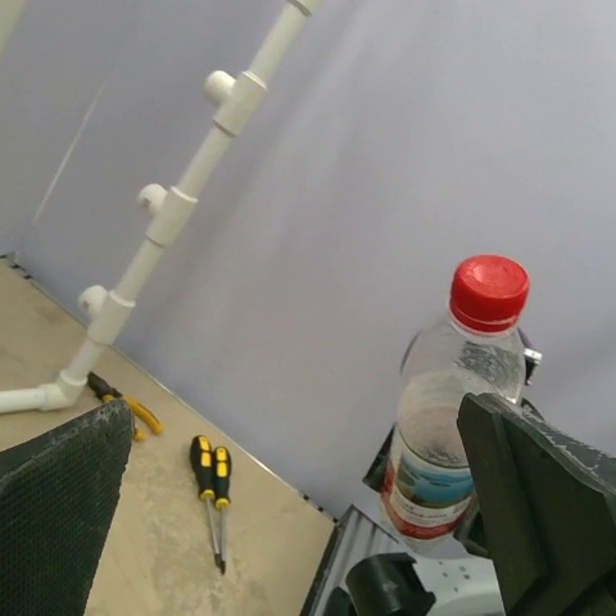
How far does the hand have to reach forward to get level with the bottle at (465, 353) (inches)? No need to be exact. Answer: about 3in
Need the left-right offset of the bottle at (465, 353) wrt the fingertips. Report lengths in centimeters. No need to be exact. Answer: 7cm to the right
